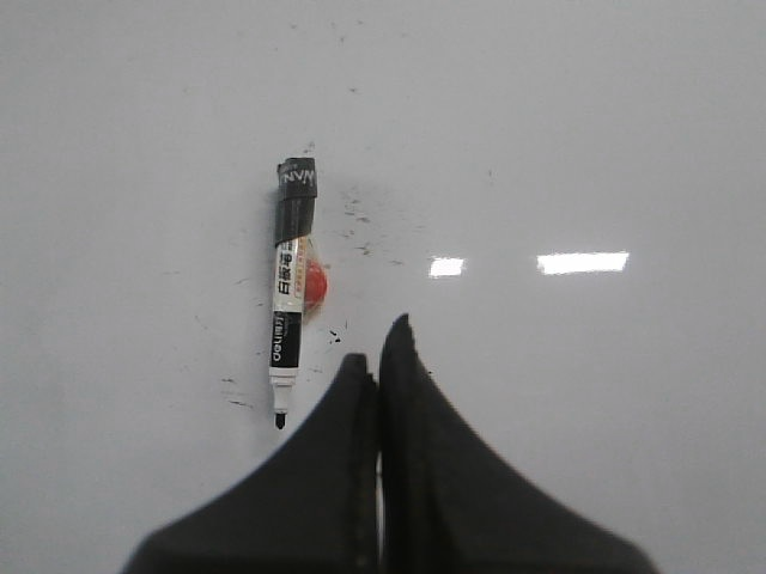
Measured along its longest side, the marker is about 13 centimetres.
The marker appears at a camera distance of 30 centimetres.
